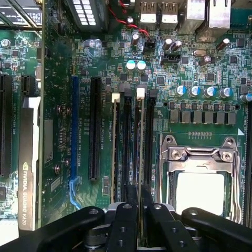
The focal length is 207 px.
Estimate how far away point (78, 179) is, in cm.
18.9
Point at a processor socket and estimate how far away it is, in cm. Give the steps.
Position in the image: (200, 191)
Opposite edges: (167, 177), (239, 179)
Span in pixels = √((239 - 167)² + (179 - 177)²) = 72 px
Actual span ≈ 6.6 cm
Depth = focal length · actual span / span in pixels = 207 · 6.6 / 72 = 19.0 cm
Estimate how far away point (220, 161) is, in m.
0.185
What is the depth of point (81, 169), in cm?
18.9
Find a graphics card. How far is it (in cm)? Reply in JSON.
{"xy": [29, 173], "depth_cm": 11.9}
